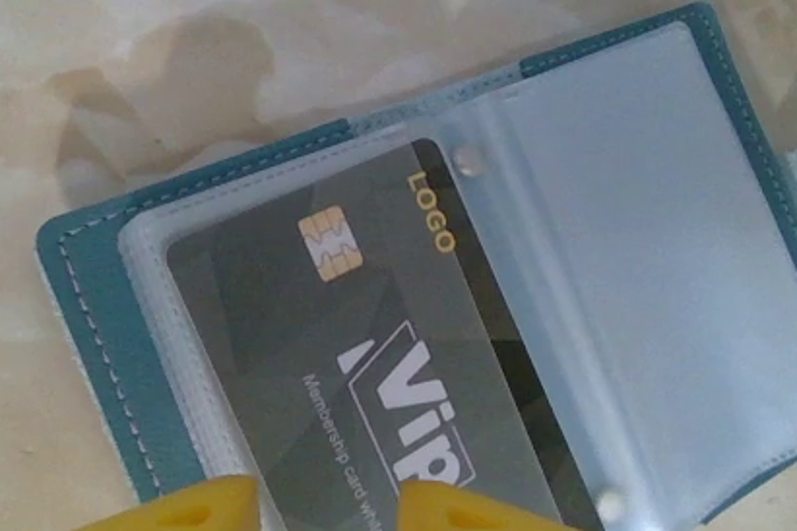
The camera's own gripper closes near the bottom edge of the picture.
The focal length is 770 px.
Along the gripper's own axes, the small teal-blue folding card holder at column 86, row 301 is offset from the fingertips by 3.7 cm left, 1.2 cm up and 3.1 cm forward.
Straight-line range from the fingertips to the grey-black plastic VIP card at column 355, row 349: 3.7 cm.
